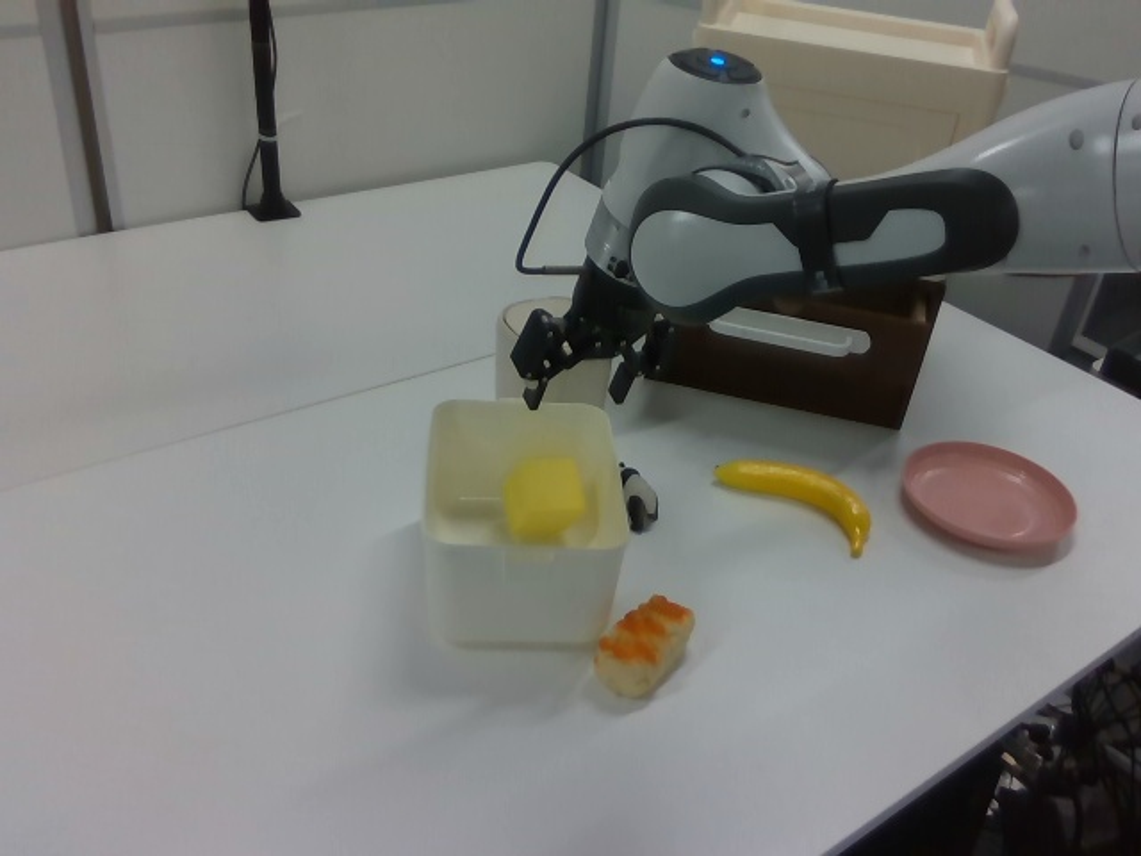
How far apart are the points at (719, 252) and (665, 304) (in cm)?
5.8
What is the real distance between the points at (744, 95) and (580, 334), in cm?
25.5
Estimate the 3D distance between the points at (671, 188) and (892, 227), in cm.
15.2
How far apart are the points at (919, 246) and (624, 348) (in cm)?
36.0
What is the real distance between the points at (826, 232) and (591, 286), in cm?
27.5
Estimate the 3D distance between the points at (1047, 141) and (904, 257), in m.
0.098
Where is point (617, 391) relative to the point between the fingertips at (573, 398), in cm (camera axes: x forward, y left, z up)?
1.1, -4.2, 0.7
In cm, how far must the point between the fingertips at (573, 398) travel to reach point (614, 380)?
4.5
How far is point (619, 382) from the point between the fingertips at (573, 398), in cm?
4.7
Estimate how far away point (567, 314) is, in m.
0.935
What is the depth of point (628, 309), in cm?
89.5
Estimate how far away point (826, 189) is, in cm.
66.3
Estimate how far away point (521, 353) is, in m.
0.953
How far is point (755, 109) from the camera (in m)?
0.769
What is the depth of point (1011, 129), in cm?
62.8
